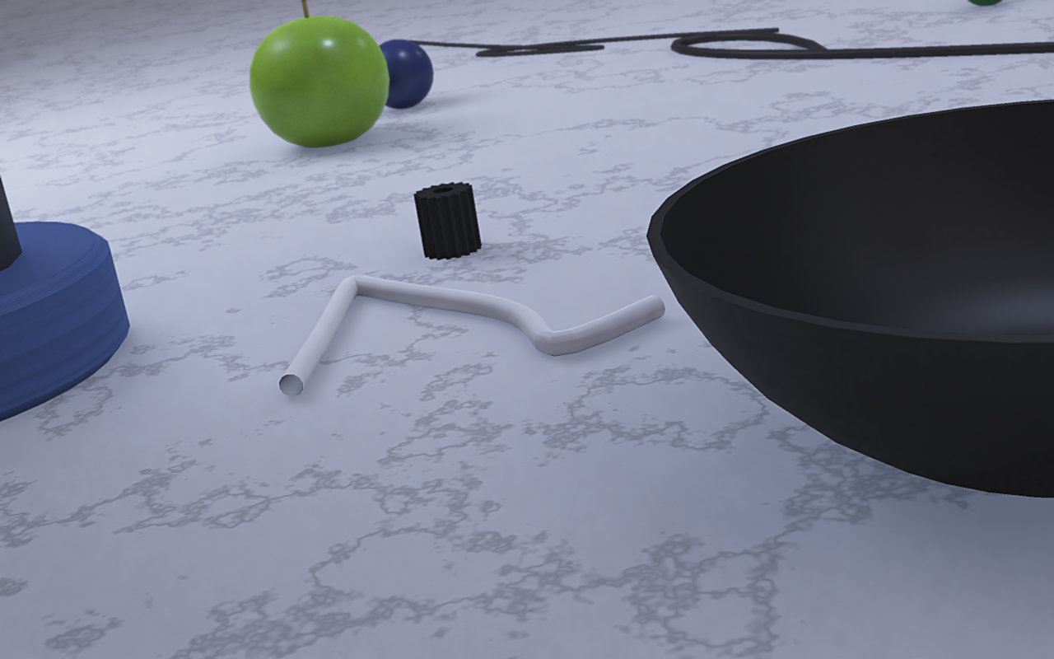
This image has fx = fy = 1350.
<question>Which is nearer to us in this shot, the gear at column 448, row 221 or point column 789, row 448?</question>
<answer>point column 789, row 448</answer>
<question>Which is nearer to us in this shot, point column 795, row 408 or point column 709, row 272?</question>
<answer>point column 795, row 408</answer>
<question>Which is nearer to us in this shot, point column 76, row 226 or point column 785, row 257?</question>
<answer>point column 785, row 257</answer>
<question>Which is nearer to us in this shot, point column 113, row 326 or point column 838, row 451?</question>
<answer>point column 838, row 451</answer>
